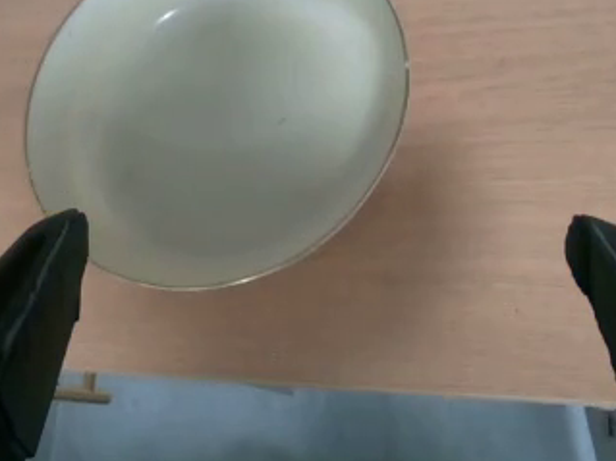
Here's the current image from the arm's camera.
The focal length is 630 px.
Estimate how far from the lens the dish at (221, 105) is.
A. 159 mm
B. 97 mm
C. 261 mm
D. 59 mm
C
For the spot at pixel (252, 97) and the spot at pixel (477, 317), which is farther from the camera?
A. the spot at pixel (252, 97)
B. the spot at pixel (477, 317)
A
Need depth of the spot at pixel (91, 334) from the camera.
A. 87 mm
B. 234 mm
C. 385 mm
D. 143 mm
B
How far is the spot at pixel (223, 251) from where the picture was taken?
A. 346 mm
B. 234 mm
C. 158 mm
B
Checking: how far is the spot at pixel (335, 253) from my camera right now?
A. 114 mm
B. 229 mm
B
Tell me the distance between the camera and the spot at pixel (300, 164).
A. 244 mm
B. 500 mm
A
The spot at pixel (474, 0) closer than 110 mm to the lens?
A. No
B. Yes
A
